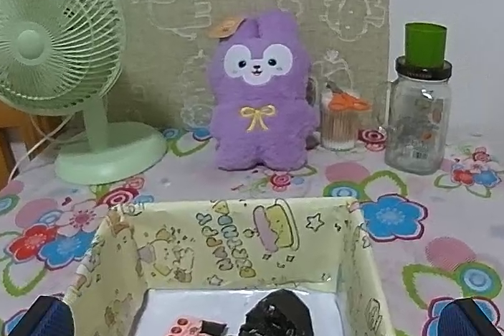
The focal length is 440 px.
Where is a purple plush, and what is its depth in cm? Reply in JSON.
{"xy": [264, 119], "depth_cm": 55.7}
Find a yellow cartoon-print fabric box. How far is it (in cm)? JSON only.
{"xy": [240, 242], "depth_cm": 35.0}
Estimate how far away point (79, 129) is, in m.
0.74
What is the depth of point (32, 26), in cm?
42.7
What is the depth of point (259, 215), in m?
0.34
